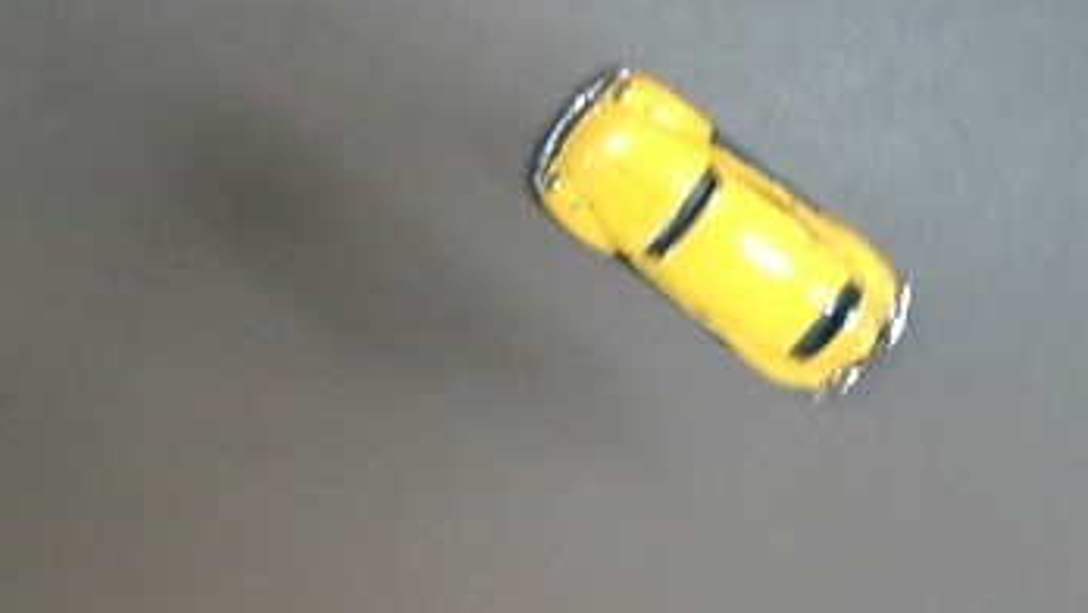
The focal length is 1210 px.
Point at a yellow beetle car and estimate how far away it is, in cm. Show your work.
Location: (636, 173)
Edges: (560, 113), (873, 357)
Size in pixels = sqrt((873 - 560)^2 + (357 - 113)^2) = 397 px
True size ≈ 10.7 cm
Depth = focal length * true size / size in pixels = 1210 * 10.7 / 397 = 32.6 cm
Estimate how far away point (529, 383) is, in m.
0.362
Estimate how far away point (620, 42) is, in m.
0.337
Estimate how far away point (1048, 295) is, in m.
0.338
